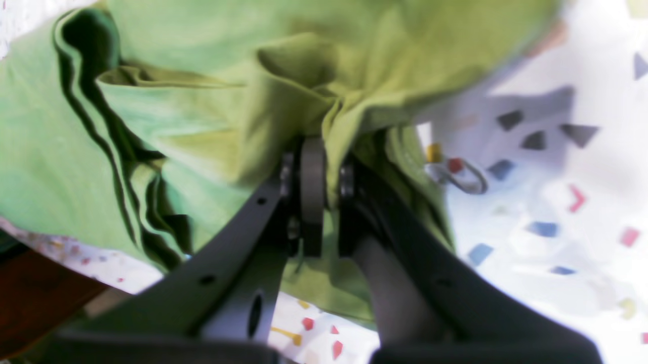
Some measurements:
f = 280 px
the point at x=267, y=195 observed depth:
8.7 cm
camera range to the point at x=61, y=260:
31.2 cm
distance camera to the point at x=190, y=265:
6.2 cm
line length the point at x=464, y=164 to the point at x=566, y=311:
7.7 cm
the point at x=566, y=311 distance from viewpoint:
11.5 cm
